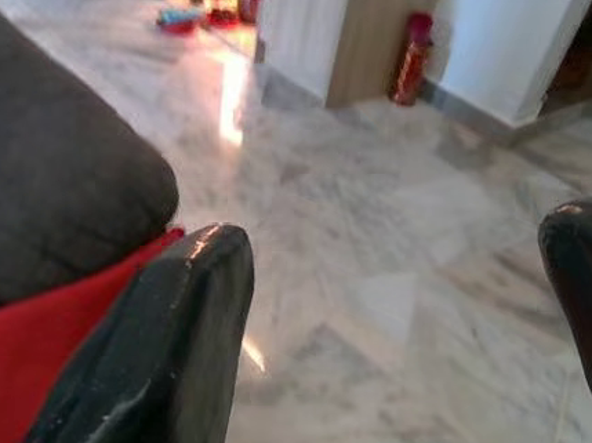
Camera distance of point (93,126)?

Roughly 499 mm.

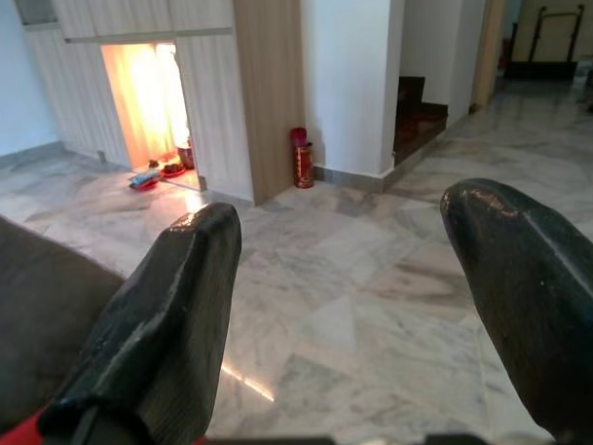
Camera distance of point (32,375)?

Roughly 385 mm.

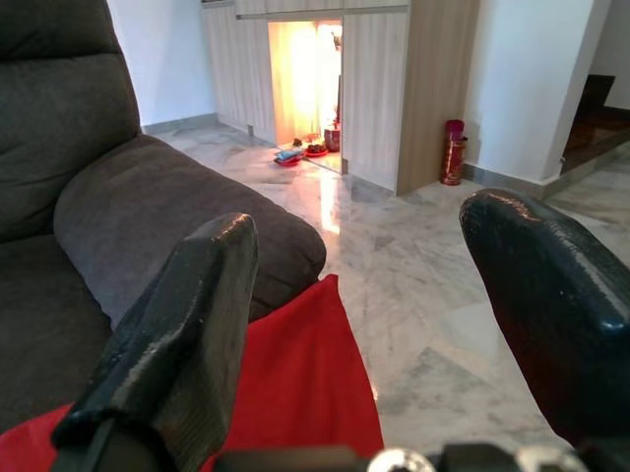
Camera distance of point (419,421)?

Roughly 825 mm.

